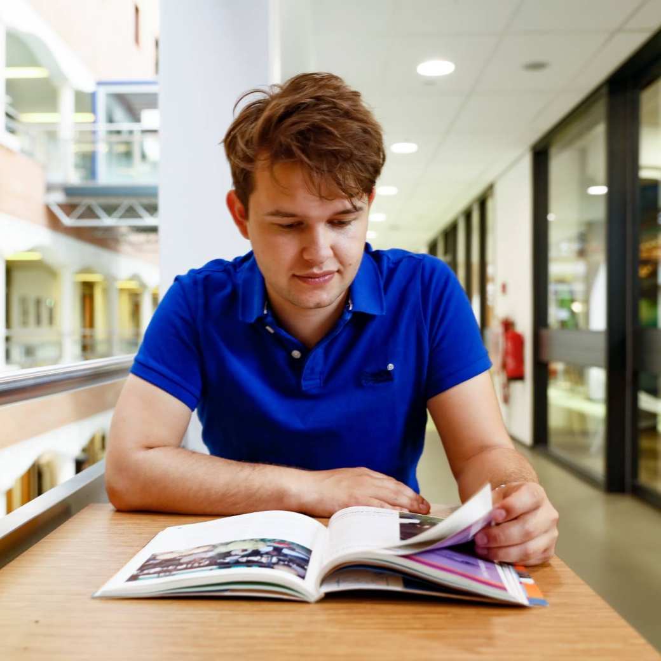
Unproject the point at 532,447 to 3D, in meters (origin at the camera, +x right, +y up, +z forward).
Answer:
(1.81, -1.05, 5.91)

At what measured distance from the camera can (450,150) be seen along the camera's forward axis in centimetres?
577

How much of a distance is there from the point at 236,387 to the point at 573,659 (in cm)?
81

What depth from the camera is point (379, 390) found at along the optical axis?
126 centimetres

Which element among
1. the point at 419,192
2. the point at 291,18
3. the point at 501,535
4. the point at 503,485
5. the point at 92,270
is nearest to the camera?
the point at 501,535

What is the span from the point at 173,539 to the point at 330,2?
2928 millimetres

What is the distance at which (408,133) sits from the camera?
206 inches

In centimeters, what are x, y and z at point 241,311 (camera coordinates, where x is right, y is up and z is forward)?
(-17, 4, 129)

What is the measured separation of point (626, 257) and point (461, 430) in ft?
11.0

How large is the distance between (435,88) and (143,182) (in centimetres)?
234

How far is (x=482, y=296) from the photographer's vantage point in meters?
8.28

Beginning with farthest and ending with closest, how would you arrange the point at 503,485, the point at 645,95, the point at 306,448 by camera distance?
1. the point at 645,95
2. the point at 306,448
3. the point at 503,485

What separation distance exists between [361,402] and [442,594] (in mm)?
566

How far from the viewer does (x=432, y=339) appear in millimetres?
1295

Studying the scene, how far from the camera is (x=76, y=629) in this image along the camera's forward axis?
0.65 meters

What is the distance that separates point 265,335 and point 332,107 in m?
0.44

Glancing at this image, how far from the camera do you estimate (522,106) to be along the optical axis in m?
4.64

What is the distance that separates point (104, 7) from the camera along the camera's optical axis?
2162mm

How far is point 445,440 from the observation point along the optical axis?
1.27 meters

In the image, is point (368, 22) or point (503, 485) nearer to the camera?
point (503, 485)

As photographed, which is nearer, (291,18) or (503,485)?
(503,485)

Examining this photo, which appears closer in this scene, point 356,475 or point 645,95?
point 356,475

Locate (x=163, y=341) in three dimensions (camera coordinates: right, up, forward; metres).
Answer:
(-0.32, -0.02, 1.26)
